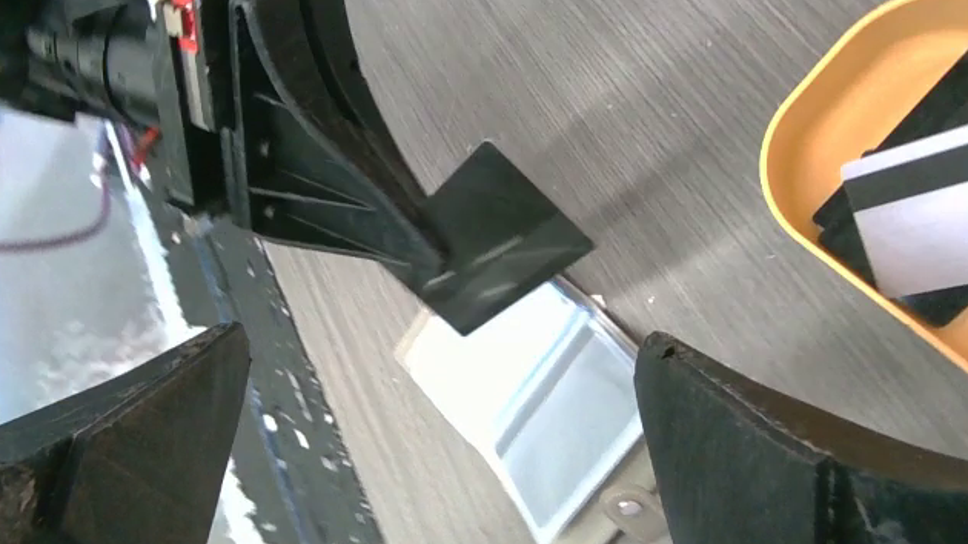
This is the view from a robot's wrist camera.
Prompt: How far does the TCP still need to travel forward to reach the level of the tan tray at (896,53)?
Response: 5.5 inches

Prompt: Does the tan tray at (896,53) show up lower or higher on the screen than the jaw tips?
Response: higher

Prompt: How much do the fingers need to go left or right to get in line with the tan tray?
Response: 6.8 inches to the right

